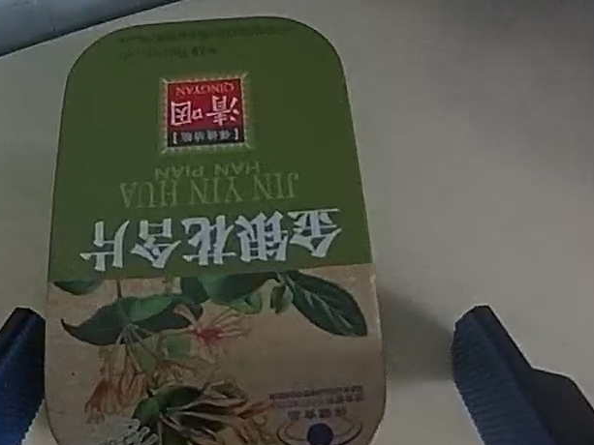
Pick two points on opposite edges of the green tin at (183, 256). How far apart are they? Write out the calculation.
True span ~ 6.2 cm
Opposite edges: (48, 263), (370, 248)
Apparent span = sqrt((370 - 48)**2 + (263 - 248)**2) = 322 px
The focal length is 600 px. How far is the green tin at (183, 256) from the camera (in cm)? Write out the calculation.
Distance from the camera = focal length * true span / apparent span = 600 * 6.2 / 322 = 11.6 cm
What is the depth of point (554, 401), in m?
0.08
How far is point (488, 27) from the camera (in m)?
0.18
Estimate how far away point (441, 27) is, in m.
0.18
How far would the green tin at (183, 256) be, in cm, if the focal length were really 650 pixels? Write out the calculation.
Distance from the camera = focal length * true span / apparent span = 650 * 6.2 / 322 = 12.5 cm
